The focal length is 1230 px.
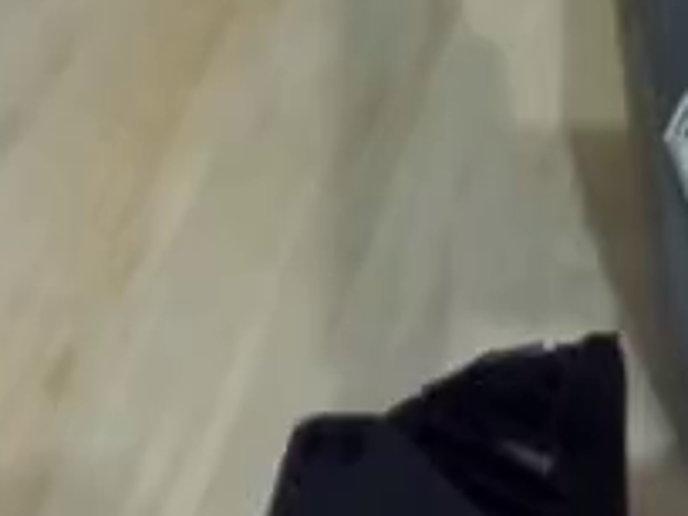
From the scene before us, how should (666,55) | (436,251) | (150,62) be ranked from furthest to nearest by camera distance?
(150,62)
(436,251)
(666,55)

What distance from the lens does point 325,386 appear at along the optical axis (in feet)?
0.936

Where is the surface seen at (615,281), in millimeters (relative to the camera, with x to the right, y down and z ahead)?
(66, 6, 295)

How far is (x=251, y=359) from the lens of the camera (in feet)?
0.954

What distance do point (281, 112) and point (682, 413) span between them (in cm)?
13.1

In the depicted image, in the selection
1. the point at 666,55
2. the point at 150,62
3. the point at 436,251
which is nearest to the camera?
the point at 666,55

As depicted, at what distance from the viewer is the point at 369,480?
0.133 meters

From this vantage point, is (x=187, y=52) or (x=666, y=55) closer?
(x=666, y=55)

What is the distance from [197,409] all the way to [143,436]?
12mm

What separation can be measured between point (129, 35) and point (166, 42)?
0.40 inches

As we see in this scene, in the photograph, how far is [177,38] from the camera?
346mm

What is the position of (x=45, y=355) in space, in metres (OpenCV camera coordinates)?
(-0.064, 0.022, 0.295)

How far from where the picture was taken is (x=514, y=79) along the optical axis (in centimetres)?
33.2

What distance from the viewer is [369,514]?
12.8 cm

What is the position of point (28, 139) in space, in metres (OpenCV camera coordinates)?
(-0.076, -0.029, 0.330)

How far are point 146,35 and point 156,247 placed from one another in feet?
0.225

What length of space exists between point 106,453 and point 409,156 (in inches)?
4.05

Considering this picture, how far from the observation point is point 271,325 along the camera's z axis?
0.295 metres

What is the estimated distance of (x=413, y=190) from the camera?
31.4 cm

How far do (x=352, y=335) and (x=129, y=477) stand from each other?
57 millimetres

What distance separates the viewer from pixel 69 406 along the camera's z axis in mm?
288

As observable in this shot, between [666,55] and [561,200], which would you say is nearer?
[666,55]
